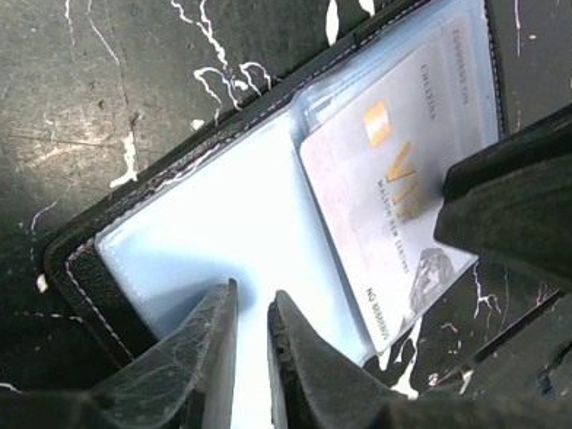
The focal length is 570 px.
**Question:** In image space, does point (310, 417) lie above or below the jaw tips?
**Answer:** Below

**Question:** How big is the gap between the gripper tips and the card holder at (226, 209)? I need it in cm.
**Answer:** About 2.5 cm

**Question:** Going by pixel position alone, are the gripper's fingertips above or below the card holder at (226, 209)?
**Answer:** Below

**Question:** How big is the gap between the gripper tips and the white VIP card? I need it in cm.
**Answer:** About 5.9 cm

